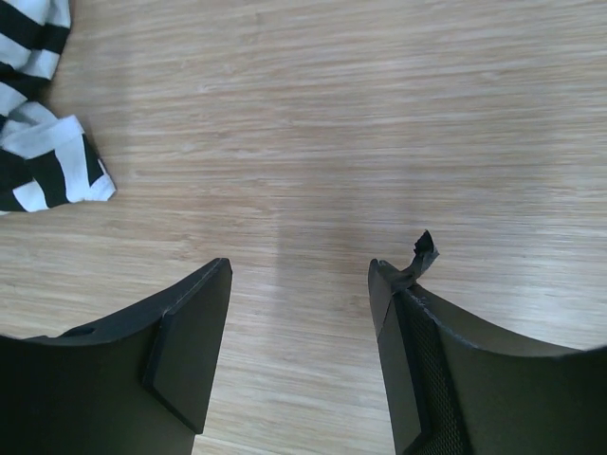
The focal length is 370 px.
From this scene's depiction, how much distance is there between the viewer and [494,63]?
0.573 ft

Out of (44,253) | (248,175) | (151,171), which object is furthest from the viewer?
(44,253)

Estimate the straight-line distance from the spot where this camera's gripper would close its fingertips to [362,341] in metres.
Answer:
0.07

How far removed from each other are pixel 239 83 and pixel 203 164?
5.2 centimetres

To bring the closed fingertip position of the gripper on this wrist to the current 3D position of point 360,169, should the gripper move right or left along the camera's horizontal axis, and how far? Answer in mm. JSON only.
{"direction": "right", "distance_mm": 32}

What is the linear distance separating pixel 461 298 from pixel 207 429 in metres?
0.16

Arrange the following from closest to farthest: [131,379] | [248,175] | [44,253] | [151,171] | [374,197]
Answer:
[131,379]
[374,197]
[248,175]
[151,171]
[44,253]

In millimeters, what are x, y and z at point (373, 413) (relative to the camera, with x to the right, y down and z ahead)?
(35, 95, 188)

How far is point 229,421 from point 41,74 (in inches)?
10.22

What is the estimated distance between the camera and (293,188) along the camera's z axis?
8.03 inches

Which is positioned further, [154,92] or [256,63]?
[154,92]

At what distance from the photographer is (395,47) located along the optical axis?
0.620ft

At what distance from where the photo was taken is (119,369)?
63mm

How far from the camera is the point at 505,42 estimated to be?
0.569 ft

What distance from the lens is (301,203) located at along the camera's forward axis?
20.2 cm

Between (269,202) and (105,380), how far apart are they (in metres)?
0.15

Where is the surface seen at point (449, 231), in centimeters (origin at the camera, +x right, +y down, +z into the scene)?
(7.0, 0.2, 17.9)

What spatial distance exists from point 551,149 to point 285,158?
0.421 ft

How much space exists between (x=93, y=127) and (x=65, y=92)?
0.04 m

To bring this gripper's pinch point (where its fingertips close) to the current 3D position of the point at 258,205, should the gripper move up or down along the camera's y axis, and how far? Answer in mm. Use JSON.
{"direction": "up", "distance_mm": 30}

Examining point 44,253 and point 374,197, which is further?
point 44,253

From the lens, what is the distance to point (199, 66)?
0.735ft

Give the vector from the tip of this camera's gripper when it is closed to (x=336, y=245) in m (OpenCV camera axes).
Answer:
(0.019, -0.008, 0.047)

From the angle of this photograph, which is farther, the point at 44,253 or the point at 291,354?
the point at 44,253

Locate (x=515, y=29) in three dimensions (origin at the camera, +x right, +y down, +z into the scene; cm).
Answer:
(9.9, -9.3, 17.2)

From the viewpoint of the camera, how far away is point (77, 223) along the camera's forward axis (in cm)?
25.1

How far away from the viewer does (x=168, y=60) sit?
0.23 metres
